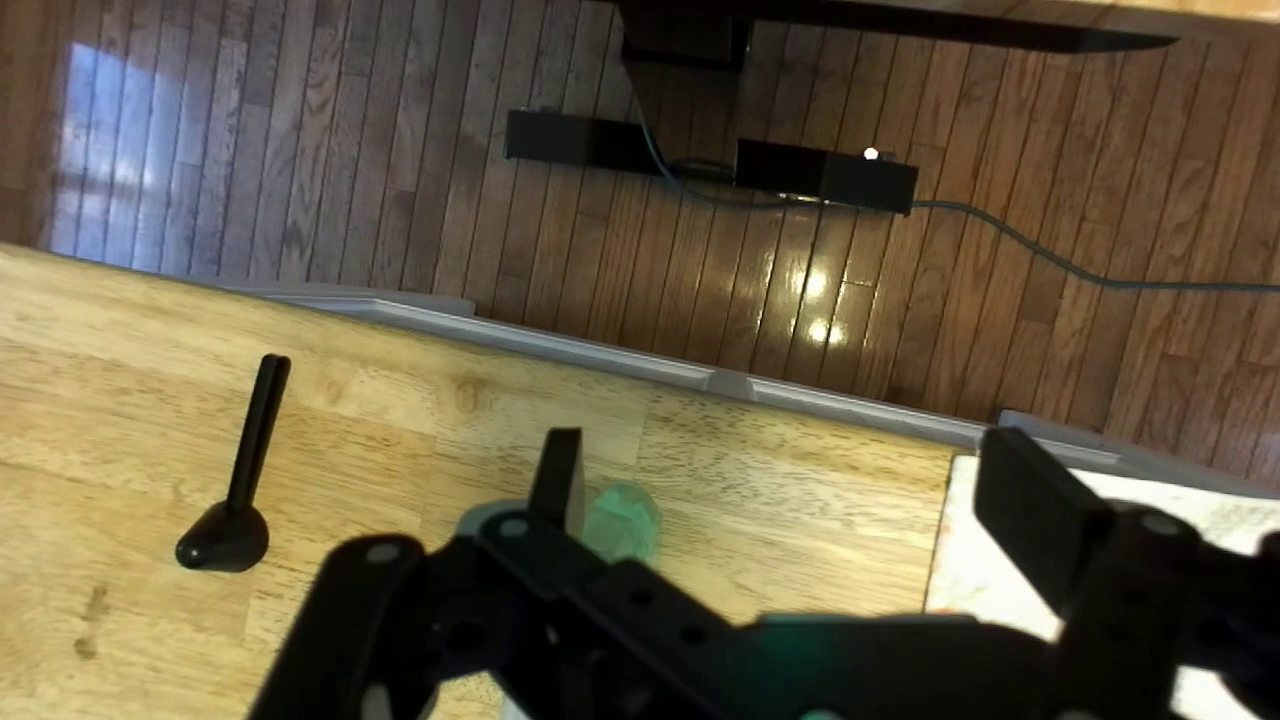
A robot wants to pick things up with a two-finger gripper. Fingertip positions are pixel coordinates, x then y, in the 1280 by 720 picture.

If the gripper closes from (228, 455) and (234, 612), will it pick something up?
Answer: Yes

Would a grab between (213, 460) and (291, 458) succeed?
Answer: No

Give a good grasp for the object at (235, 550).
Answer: [[223, 430], [281, 489]]

